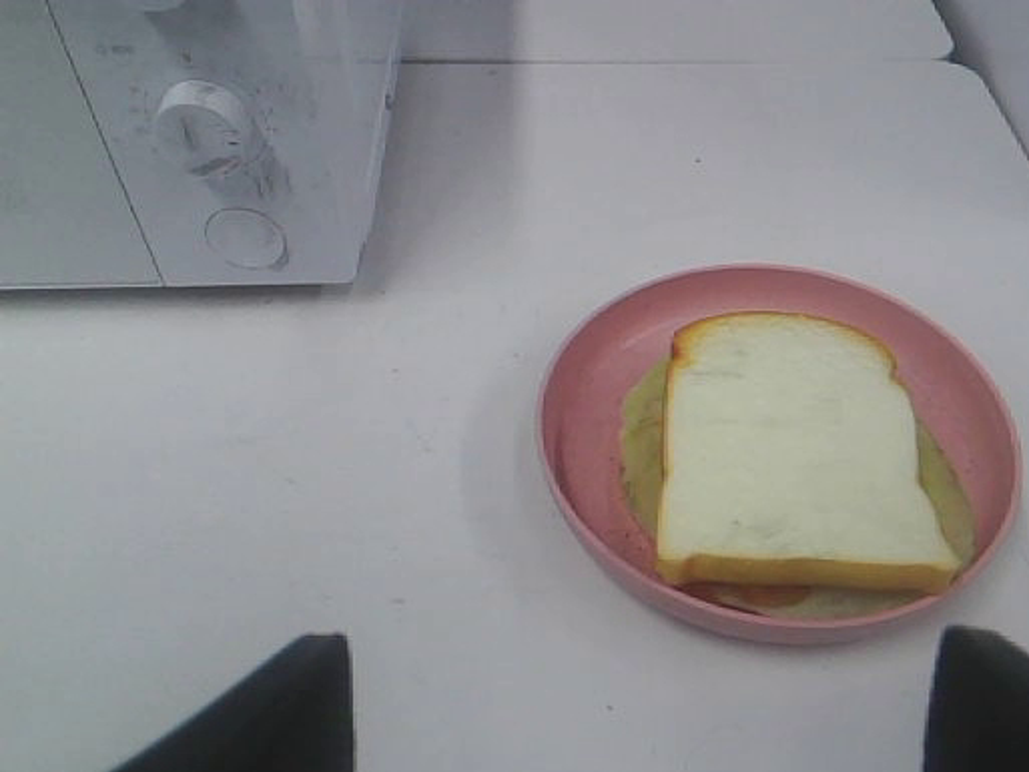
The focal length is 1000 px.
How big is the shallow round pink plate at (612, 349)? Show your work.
Actual size: about 20.5 cm
Edges: (542, 454), (1017, 454)
Size in the image = 1017 - 542 = 475 px
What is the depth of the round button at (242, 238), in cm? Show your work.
Actual size: about 3.6 cm
Edges: (207, 238), (285, 238)
Size in the image = 285 - 207 = 78 px
Depth = focal length * actual size / size in the image = 1000 * 3.6 / 78 = 46.2 cm
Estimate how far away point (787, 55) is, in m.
0.70
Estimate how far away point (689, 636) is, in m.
0.40
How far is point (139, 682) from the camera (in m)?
0.38
